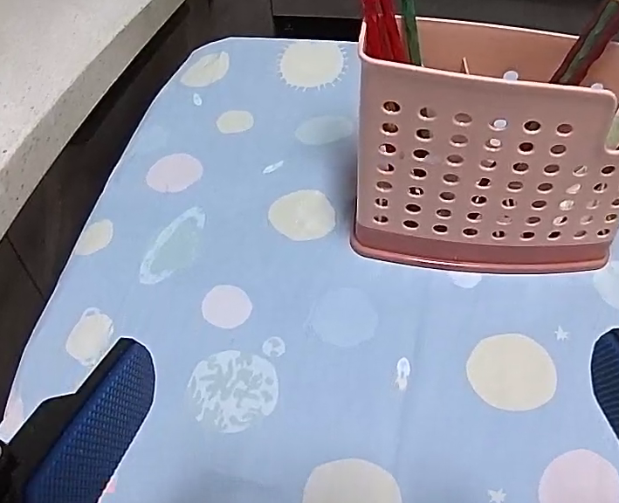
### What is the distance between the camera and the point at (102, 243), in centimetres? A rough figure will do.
About 37 centimetres

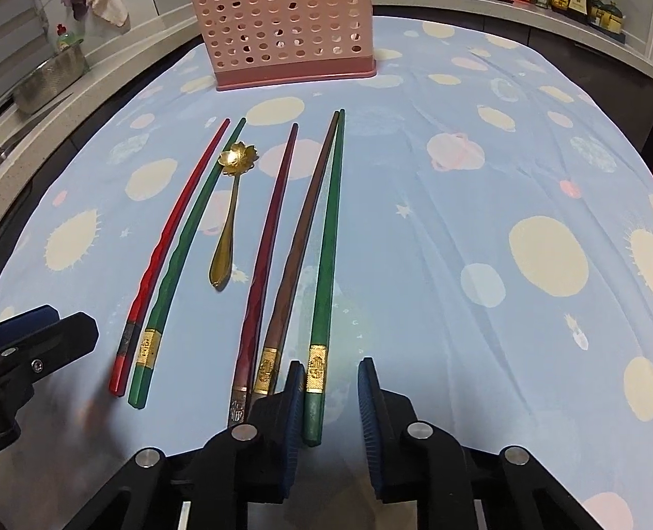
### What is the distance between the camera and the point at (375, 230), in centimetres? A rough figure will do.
About 16 centimetres

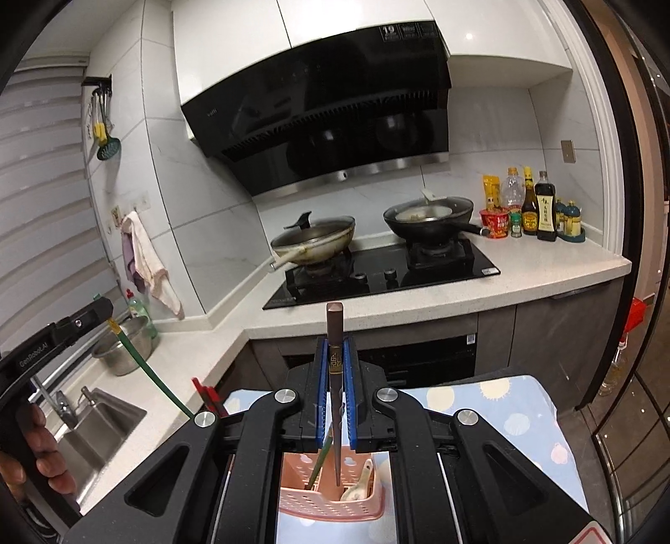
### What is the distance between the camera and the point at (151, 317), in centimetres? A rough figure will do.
About 85 centimetres

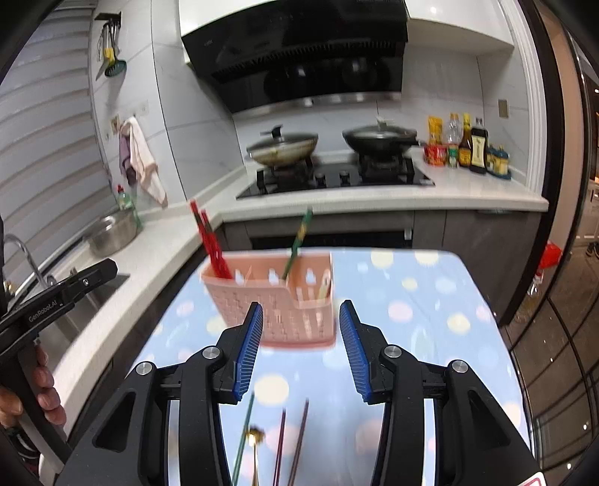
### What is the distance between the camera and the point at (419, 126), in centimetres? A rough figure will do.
About 99 centimetres

